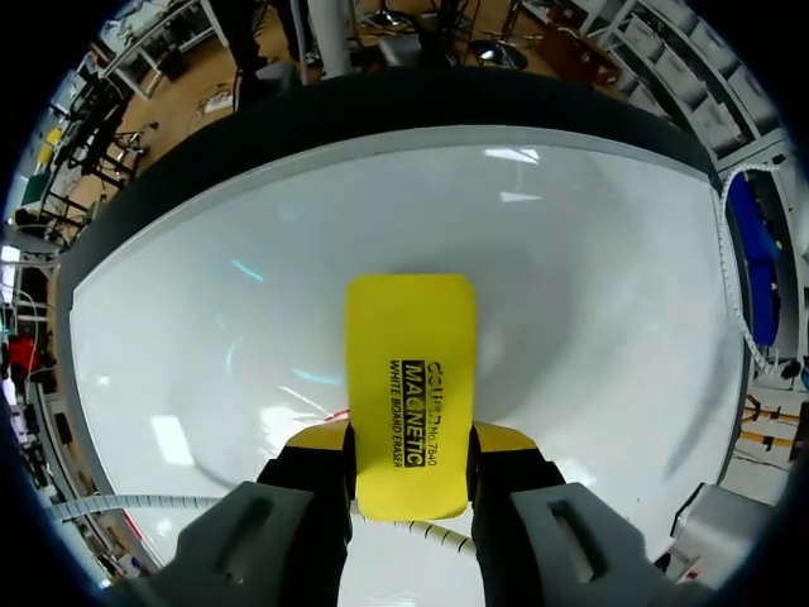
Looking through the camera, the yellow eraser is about ninety-one millimetres away.
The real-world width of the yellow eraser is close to forty-four millimetres.
